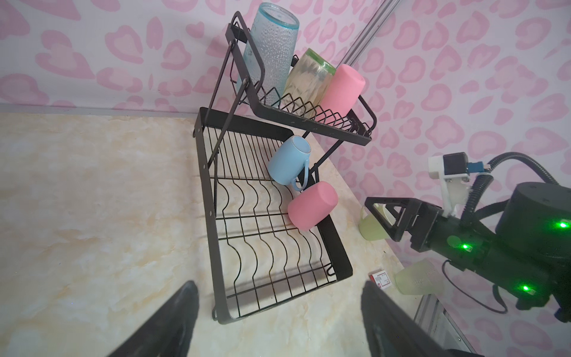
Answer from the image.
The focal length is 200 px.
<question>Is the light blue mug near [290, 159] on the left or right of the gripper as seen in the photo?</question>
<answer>right</answer>
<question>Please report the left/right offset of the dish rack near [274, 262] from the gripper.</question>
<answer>0.009 meters left</answer>
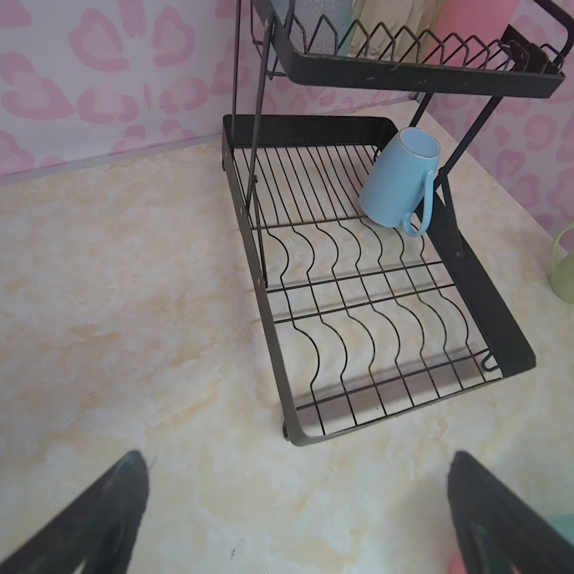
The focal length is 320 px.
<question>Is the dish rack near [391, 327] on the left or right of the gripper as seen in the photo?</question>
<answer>right</answer>
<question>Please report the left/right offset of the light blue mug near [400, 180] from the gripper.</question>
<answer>0.135 meters right</answer>
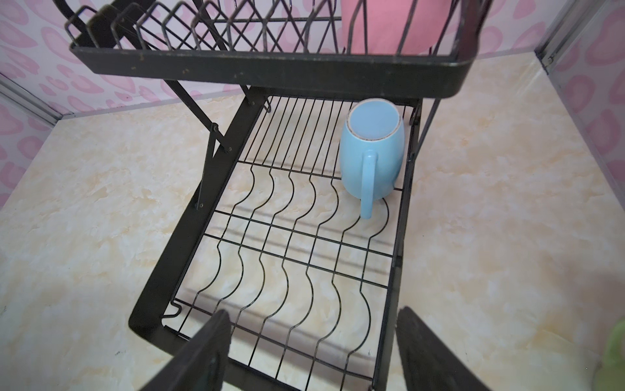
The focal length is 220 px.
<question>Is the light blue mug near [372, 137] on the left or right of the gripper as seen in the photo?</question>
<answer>right</answer>
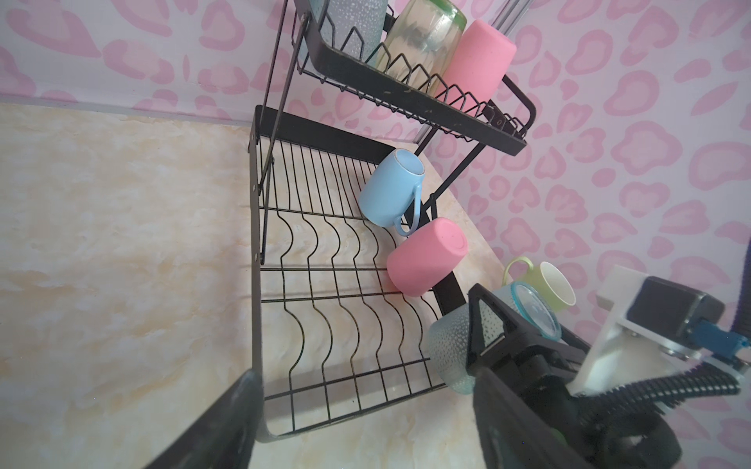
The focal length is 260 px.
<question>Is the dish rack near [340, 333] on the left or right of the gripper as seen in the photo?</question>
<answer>left</answer>
